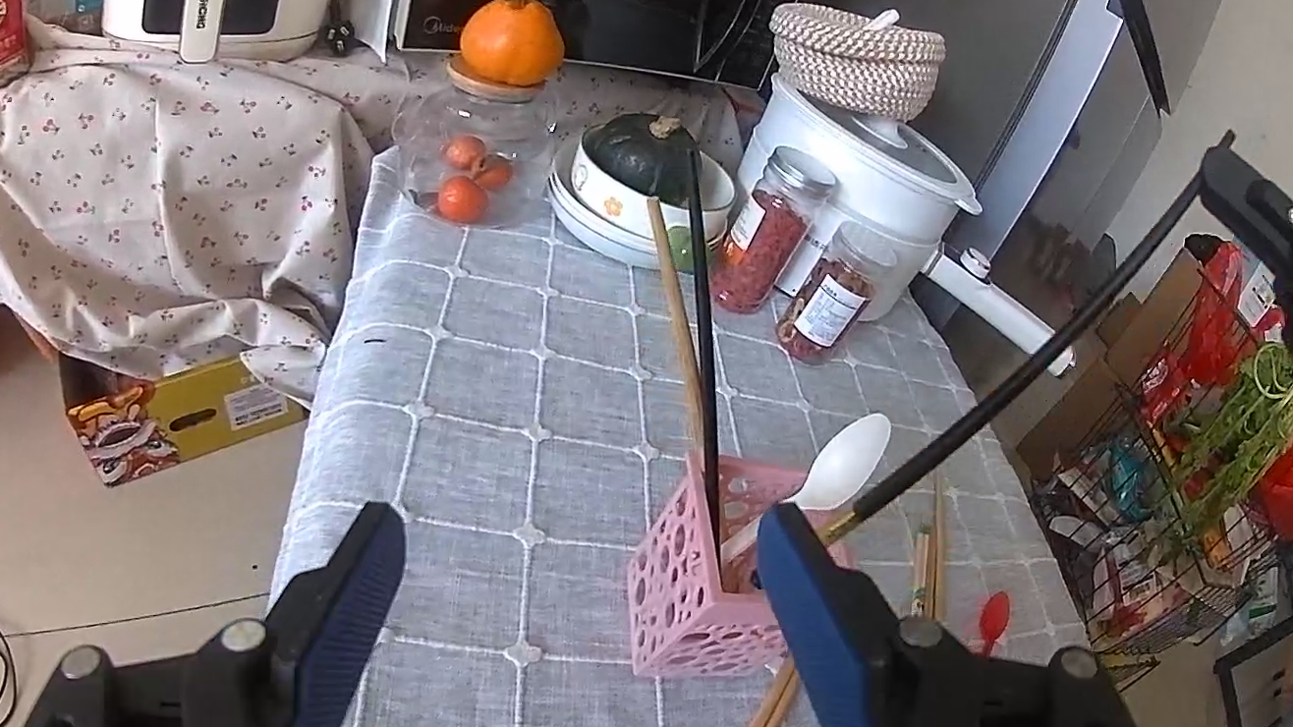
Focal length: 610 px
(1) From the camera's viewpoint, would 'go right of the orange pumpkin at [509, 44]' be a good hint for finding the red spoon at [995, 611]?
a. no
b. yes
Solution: b.
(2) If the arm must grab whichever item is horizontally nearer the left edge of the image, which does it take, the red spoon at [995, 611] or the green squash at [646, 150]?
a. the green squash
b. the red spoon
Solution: a.
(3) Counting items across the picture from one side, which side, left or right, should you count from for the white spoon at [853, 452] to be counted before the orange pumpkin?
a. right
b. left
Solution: a.
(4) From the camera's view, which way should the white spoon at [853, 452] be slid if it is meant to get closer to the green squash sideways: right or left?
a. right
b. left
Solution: b.
